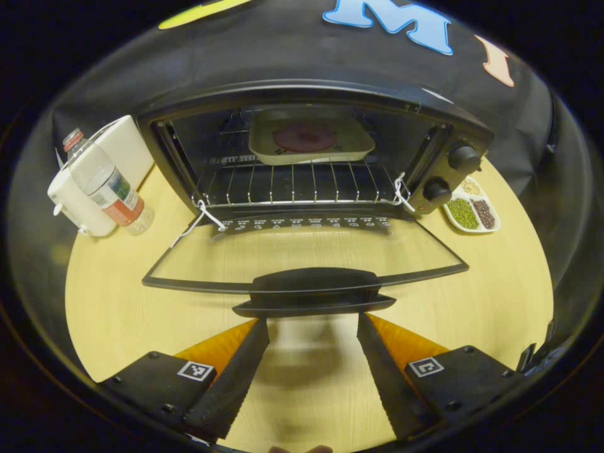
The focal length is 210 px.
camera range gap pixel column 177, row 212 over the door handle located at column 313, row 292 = 7.1 inches
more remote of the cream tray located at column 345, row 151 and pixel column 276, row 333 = the cream tray located at column 345, row 151
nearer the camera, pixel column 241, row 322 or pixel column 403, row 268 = pixel column 241, row 322
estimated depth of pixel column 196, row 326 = 7.6 inches
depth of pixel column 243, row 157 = 10.9 inches
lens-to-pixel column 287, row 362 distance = 6.8 inches
